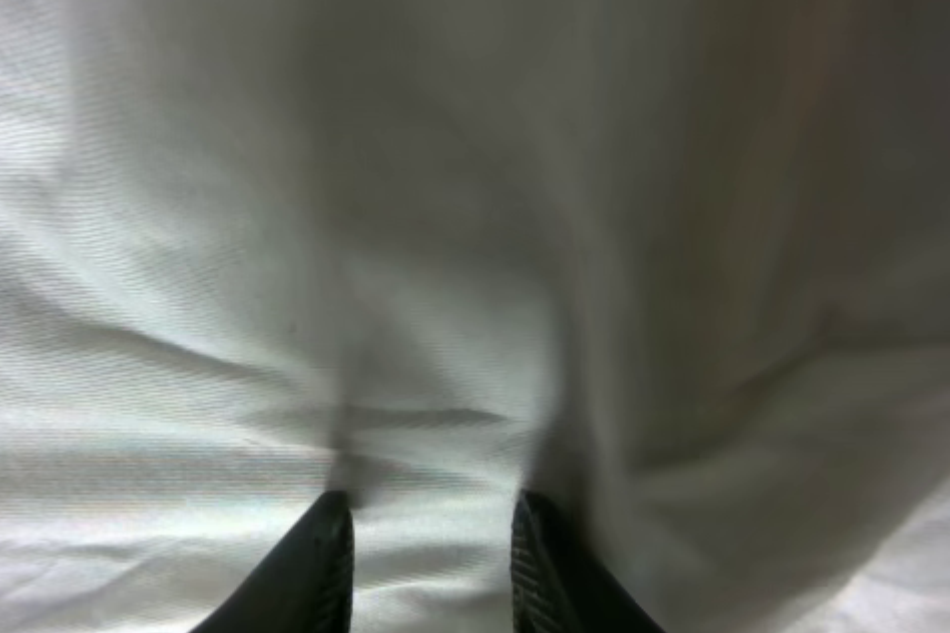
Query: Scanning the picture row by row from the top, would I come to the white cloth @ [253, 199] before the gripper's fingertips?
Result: yes
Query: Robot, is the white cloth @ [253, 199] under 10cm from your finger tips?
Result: yes
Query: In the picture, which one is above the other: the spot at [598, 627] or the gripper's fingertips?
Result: the gripper's fingertips
